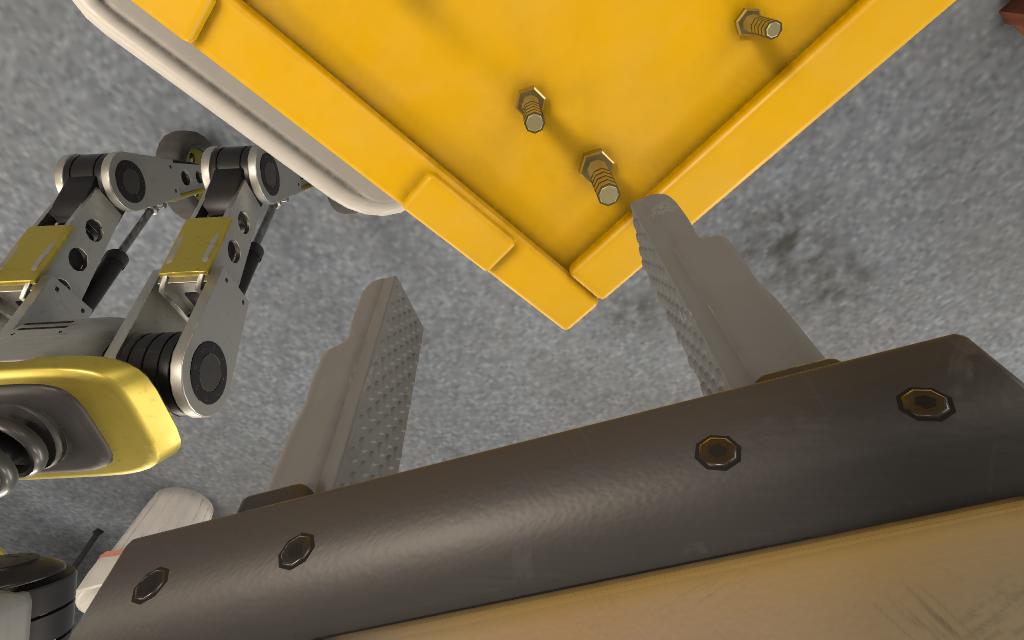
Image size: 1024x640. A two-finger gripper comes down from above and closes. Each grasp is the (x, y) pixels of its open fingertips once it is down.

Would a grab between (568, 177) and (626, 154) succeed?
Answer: Yes

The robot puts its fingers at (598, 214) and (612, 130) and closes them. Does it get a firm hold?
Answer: Yes

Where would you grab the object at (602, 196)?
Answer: [[597, 207], [602, 138]]

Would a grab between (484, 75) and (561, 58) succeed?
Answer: No

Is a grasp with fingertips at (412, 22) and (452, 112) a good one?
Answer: No

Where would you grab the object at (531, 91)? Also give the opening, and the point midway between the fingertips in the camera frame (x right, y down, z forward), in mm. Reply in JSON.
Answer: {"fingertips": [[525, 75], [536, 135]], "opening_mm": 32, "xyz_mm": [10, -117, 296]}

